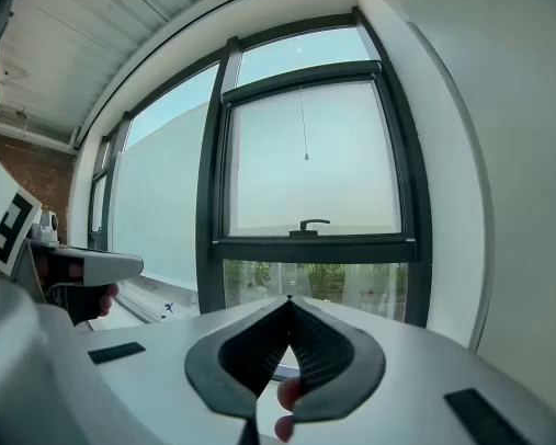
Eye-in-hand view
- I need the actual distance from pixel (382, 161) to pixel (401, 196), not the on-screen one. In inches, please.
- 7.4in
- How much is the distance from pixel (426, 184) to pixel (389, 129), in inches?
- 10.5in
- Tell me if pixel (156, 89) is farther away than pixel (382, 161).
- yes
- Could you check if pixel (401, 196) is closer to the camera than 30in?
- yes
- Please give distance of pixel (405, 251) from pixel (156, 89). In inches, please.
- 94.8in
